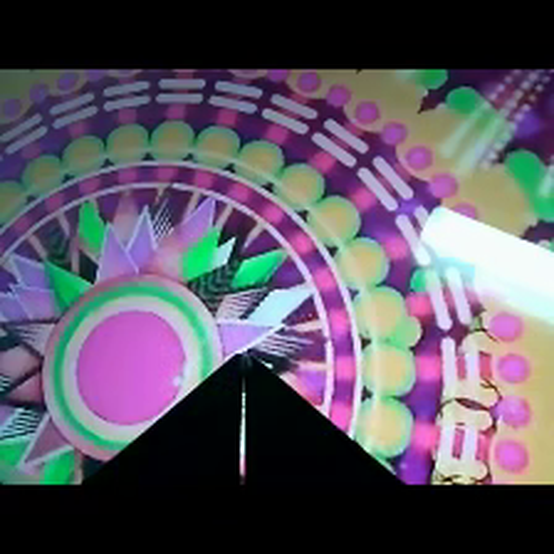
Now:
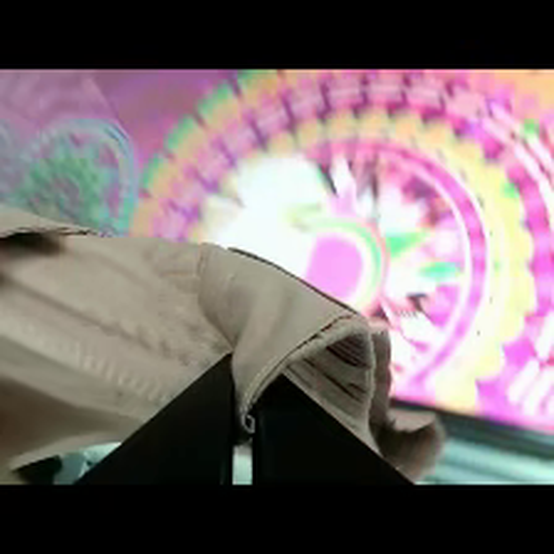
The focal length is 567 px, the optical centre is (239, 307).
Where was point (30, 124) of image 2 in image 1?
out of view
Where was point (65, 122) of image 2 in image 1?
out of view
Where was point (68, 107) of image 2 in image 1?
out of view
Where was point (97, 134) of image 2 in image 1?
out of view
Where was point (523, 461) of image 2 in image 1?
out of view
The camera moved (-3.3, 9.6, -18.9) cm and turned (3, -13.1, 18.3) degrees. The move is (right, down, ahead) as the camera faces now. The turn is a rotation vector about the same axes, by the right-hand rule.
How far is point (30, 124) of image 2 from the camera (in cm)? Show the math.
Same point in image 1: out of view, so can't triangulate
Depth ≈ 73.4 cm
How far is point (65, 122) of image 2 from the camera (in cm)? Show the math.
Same point in image 1: out of view, so can't triangulate
Depth ≈ 71.3 cm
